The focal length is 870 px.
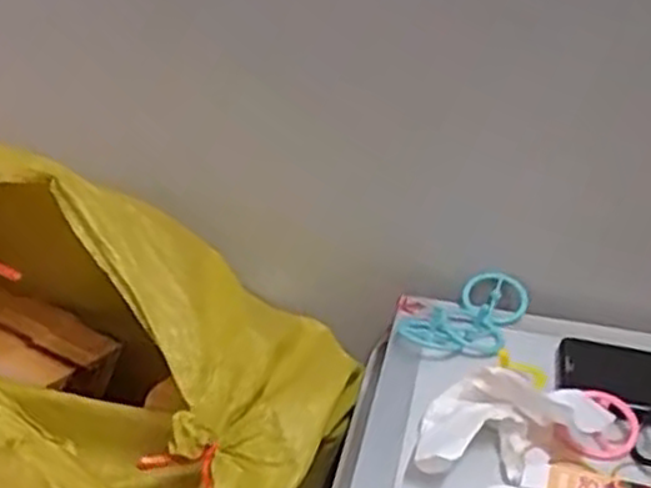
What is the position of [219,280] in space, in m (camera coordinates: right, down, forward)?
(-0.083, 0.028, 0.678)

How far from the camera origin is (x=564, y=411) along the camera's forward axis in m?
0.525

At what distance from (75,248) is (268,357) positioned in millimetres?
261

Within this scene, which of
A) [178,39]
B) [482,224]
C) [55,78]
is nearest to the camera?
[178,39]

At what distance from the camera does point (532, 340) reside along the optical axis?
672 mm

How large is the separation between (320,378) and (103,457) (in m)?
0.168

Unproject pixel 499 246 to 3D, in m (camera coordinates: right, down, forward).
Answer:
(0.127, 0.002, 0.641)

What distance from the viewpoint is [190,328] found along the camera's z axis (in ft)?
1.931

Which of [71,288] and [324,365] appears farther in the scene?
[71,288]

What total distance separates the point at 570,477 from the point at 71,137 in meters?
0.448

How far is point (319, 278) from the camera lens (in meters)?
0.825

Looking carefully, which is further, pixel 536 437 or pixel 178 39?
pixel 536 437

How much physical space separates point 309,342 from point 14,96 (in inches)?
12.65

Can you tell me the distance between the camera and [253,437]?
0.574 metres

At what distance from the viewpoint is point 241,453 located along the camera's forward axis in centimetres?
56.6

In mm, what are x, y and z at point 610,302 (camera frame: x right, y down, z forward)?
(229, 47, 708)

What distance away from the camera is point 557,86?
0.355 meters

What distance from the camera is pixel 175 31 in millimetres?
427

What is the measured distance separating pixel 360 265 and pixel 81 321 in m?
0.273

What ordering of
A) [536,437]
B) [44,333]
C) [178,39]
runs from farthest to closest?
[44,333]
[536,437]
[178,39]

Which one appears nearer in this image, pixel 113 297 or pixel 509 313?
pixel 509 313

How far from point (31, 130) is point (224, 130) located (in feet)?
1.167

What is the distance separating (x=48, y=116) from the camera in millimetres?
709
